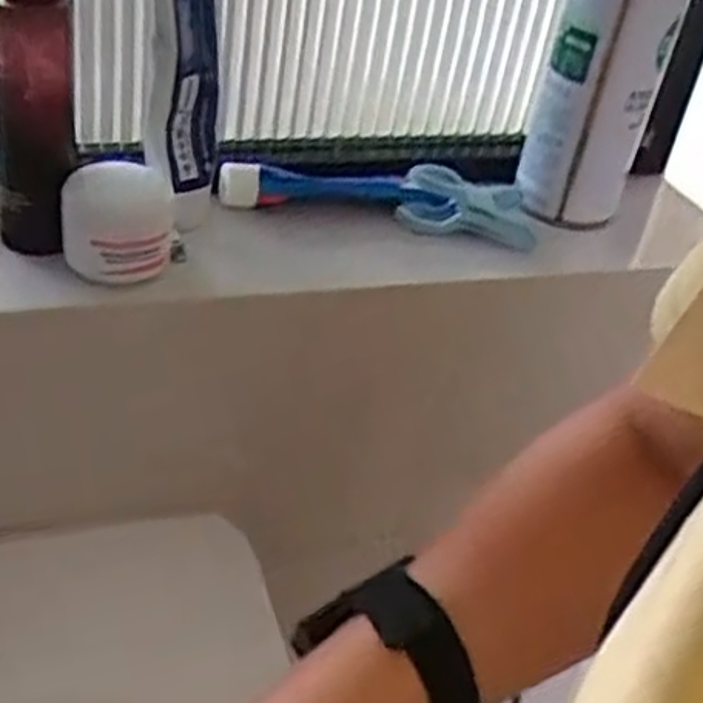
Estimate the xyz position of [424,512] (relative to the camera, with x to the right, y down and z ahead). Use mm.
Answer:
(47, 104, 646)

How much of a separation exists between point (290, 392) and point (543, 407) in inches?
6.45

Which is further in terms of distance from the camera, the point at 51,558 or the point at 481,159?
the point at 481,159

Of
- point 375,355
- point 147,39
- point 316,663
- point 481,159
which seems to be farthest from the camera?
point 481,159

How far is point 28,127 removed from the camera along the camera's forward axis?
0.479 metres

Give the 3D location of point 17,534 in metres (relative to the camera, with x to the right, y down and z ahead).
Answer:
(-0.191, 0.105, 0.550)

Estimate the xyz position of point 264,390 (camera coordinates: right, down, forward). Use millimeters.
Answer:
(-50, 23, 565)

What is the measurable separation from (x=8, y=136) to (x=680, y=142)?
441 mm

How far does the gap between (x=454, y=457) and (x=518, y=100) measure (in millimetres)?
233

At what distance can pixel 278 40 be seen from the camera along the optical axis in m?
0.570

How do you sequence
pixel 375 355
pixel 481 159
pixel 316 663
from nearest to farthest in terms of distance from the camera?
pixel 316 663 → pixel 375 355 → pixel 481 159

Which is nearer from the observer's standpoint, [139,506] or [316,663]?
[316,663]

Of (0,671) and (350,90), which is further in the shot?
(350,90)

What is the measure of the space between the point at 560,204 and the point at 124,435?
0.296 metres

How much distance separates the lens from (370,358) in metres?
0.575

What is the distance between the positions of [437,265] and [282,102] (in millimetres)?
141

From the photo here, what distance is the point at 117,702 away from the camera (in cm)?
54.7

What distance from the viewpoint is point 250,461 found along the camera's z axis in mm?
594

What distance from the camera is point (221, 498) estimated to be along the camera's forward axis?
1.970 ft

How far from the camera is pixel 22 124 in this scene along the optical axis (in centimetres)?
47.4

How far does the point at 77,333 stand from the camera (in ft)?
1.605

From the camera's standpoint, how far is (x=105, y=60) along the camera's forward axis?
525 millimetres

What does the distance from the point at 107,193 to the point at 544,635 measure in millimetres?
289
